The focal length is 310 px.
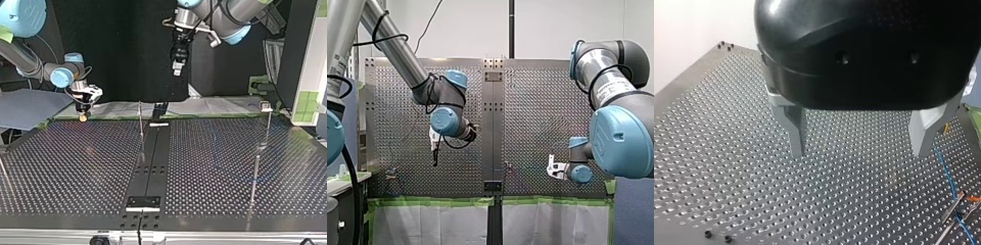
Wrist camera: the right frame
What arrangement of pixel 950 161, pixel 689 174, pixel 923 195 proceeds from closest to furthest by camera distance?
1. pixel 689 174
2. pixel 923 195
3. pixel 950 161

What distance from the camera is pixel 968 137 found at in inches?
32.87

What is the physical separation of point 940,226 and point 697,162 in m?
0.461

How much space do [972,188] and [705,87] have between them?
0.669 meters

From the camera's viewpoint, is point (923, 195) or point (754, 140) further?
point (754, 140)

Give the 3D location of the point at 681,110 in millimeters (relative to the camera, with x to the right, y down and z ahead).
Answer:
(-294, -25, 695)

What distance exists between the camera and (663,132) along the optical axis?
0.629 meters

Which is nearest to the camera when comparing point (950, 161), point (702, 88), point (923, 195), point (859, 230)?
point (859, 230)

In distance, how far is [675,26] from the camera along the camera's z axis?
1.564 metres

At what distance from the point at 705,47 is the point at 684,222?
1296 millimetres

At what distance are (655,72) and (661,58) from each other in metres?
0.103

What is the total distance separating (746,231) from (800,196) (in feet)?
0.379

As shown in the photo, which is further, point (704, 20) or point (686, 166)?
point (704, 20)

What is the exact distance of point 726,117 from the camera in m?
0.705

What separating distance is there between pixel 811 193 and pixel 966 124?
0.565 meters

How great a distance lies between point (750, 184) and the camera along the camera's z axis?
22.05 inches

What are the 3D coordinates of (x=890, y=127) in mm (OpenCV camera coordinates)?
(191, 12, 803)

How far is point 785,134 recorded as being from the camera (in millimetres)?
696

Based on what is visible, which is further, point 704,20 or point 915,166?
point 704,20

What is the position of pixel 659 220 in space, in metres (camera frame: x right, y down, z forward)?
(-0.233, 0.145, 0.473)

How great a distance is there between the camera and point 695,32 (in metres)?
1.573

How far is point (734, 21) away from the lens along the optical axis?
151.3cm

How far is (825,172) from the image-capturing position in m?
0.619
